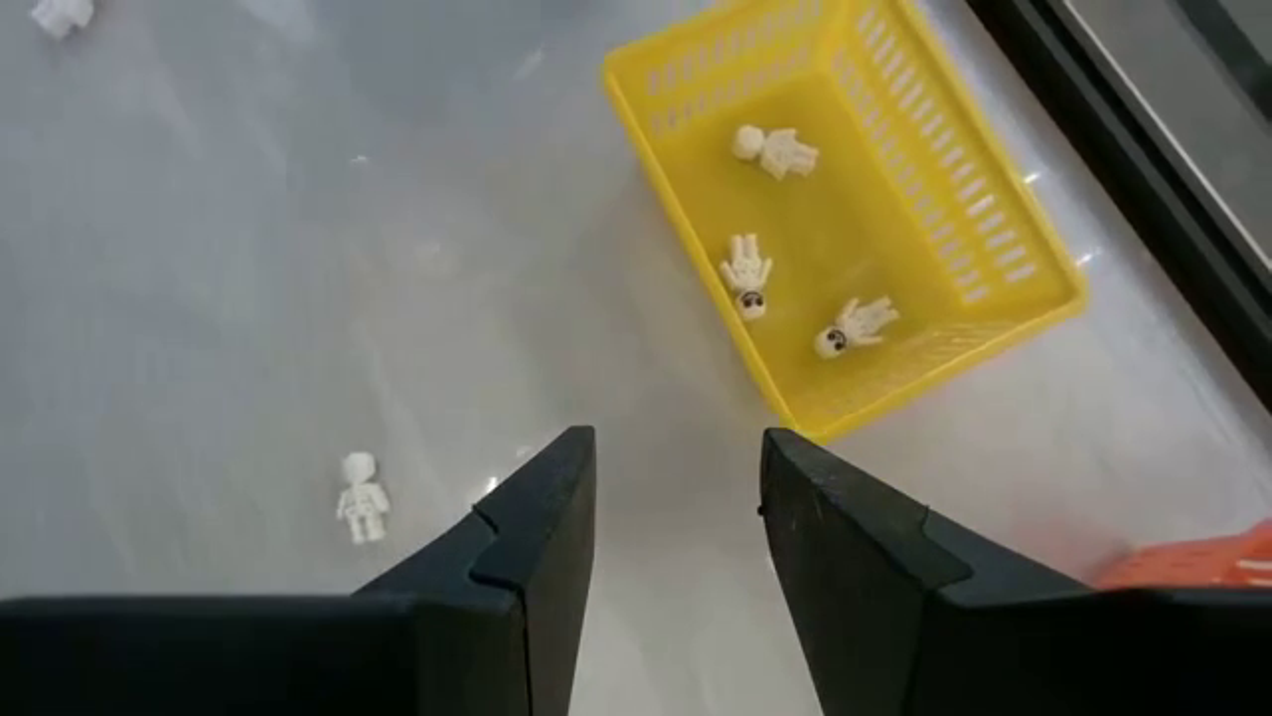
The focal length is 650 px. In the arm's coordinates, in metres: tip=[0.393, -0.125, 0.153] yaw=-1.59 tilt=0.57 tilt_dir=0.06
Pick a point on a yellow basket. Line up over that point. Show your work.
Yellow basket: pixel (905, 189)
Going straight down, the gripper lands at: (679, 480)
Offset right in the picture ≈ 0.094 m
Offset up in the picture ≈ 0.117 m
Picture right, in the arm's axes = (cos(yaw), sin(yaw)) = (cos(-1.59), sin(-1.59)) = (-0.019, -1.000)
Picture up, in the arm's axes = (-sin(yaw), cos(yaw)) = (1.000, -0.019)
Move = offset right × picture right + offset up × picture up = 0.094 × (-0.019, -1.000) + 0.117 × (1.000, -0.019) = (0.115, -0.096) m
Goal = tip + move = (0.393, -0.125) + (0.115, -0.096) = (0.508, -0.221) m
Length of the move = √(0.115² + (-0.096)²) = 0.150 m
Lined up before the move (within 0.02 m)? 0.150 ≥ 0.02, so no
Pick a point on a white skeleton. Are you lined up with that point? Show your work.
White skeleton: pixel (360, 494)
Going straight down, the gripper lands at: (679, 480)
Offset right in the picture ≈ -0.123 m
Offset up in the picture ≈ -0.006 m
Picture right, in the arm's axes = (cos(yaw), sin(yaw)) = (cos(-1.59), sin(-1.59)) = (-0.019, -1.000)
Picture up, in the arm's axes = (-sin(yaw), cos(yaw)) = (1.000, -0.019)
Move = offset right × picture right + offset up × picture up = -0.123 × (-0.019, -1.000) + (-0.006) × (1.000, -0.019) = (-0.004, 0.123) m
Goal = tip + move = (0.393, -0.125) + (-0.004, 0.123) = (0.389, -0.002) m
Length of the move = √((-0.004)² + 0.123²) = 0.123 m
Lined up (within 0.02 m)? 0.123 ≥ 0.02, so no
